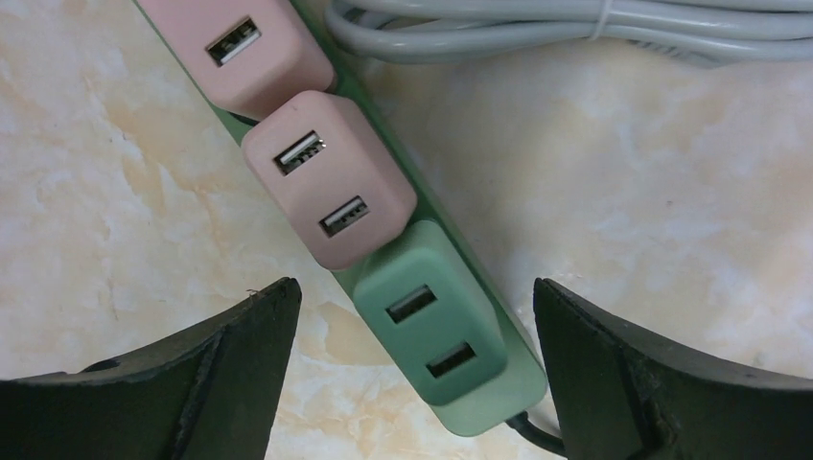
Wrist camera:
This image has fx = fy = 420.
**Question:** A tight bounding box around the pink plug seen at (x=326, y=193) must grow to also include the green strip seen at (x=489, y=414). Which side edge has to be pushed outward, the right or left one? Return JSON.
**Answer:** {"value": "right"}

**Question:** Trimming the picture strip by strip from its top, does the green strip seen at (x=489, y=414) survive longer than the pink plug seen at (x=326, y=193)? Return JSON.
**Answer:** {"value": "yes"}

**Question:** Would the pink plug seen at (x=326, y=193) take up more of the picture if it were relocated to the green strip seen at (x=489, y=414)'s position? Return JSON.
**Answer:** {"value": "no"}

